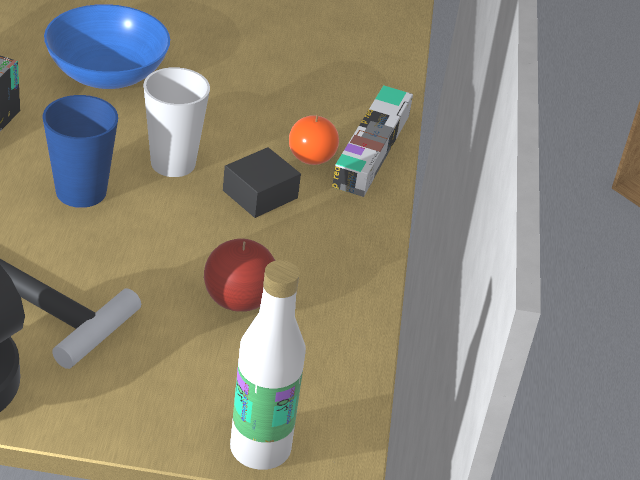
How far away from the viewer does the bottle near (269, 374) sit? A rough figure will do. Spell it out.
one hundred twenty centimetres
please estimate depth for the surface at (450, 157)
A rough figure will do. Spell it out.
two hundred eleven centimetres
Estimate the camera's range to the surface at (73, 123). A rough figure will do. Spell it out.
one hundred fifty-five centimetres
How far back from the lens is the hammer near (75, 315)? A rough figure will do. Spell it out.
one hundred thirty-nine centimetres
Depth of the cup near (175, 120) from the viewer? A rough figure will do. Spell it out.
one hundred fifty-four centimetres
how far past the surface at (316, 342) is the surface at (132, 106), depth-wise
A rough figure will do. Spell it out.
twenty-eight centimetres
closest to cam between the surface at (544, 194) and the surface at (356, 34)?
the surface at (356, 34)
